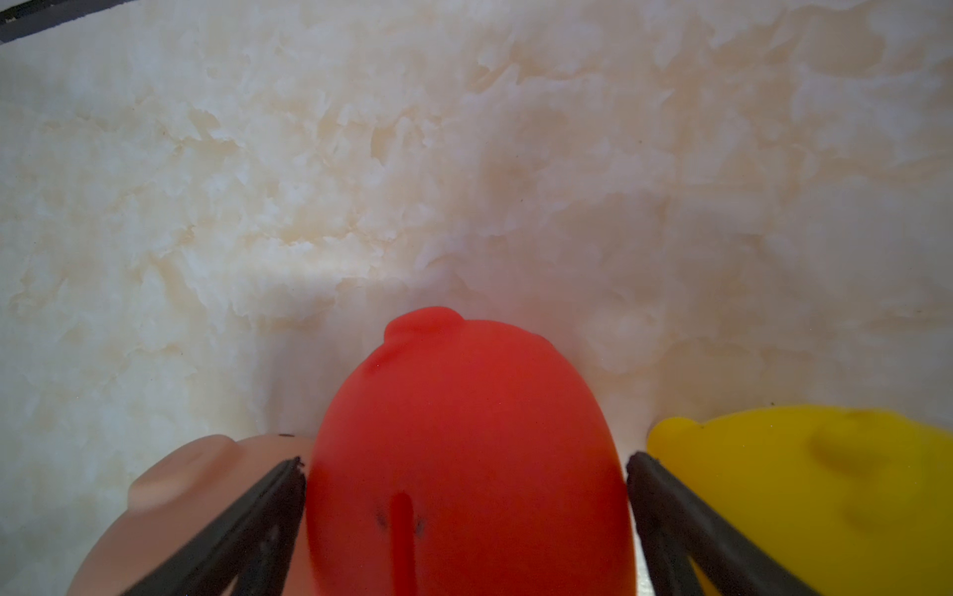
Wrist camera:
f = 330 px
> Am I, at my fingertips, closer than 1.1 cm to the red pig located at 464,439?
No
